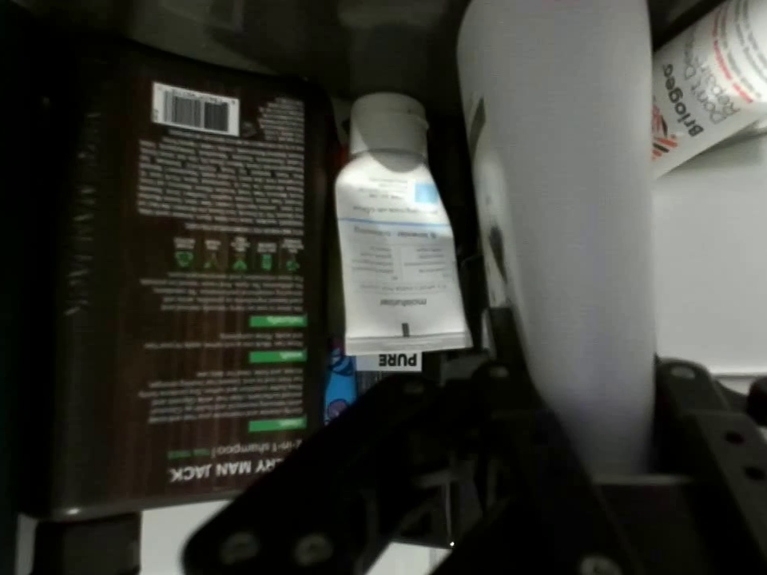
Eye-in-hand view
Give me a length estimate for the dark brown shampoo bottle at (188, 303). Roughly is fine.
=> Approx. 133 millimetres
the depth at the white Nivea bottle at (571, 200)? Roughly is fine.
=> Approx. 121 millimetres
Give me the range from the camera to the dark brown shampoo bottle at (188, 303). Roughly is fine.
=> Approx. 173 millimetres
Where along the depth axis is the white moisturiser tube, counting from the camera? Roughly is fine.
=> Approx. 209 millimetres
